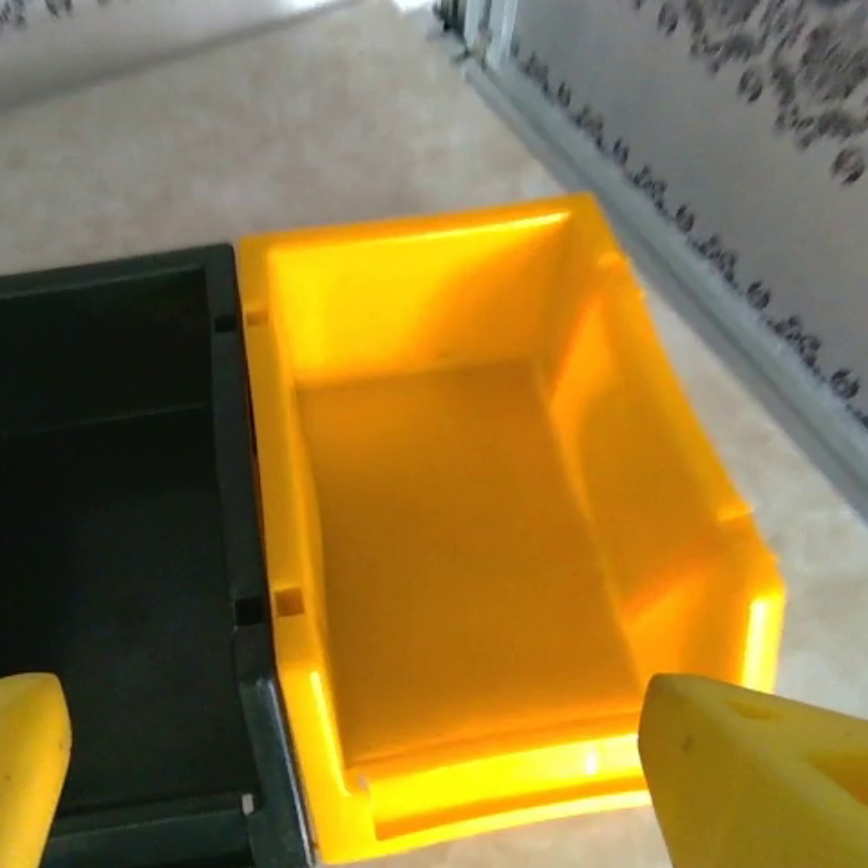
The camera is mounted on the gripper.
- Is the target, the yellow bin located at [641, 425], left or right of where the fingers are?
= right
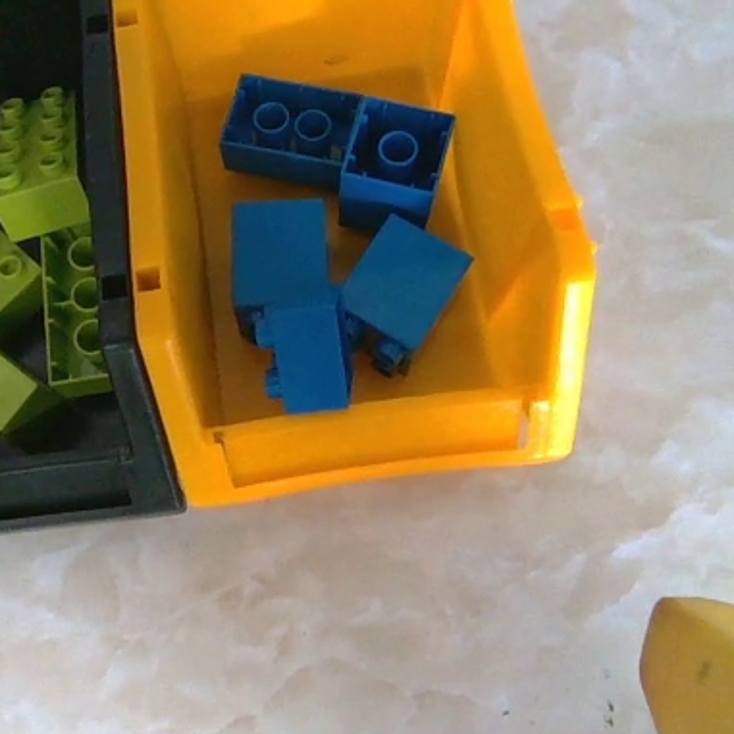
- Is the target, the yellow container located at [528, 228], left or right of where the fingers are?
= right
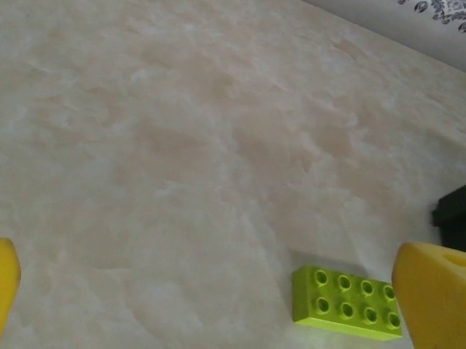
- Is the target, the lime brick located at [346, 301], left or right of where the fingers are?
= right
